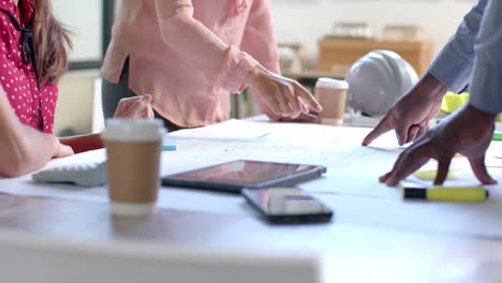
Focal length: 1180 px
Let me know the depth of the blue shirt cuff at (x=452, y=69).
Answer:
2.49 m
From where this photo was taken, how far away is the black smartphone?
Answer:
1.70 m
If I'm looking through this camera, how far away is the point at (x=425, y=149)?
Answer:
1.96 m
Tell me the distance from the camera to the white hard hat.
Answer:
3.05 m
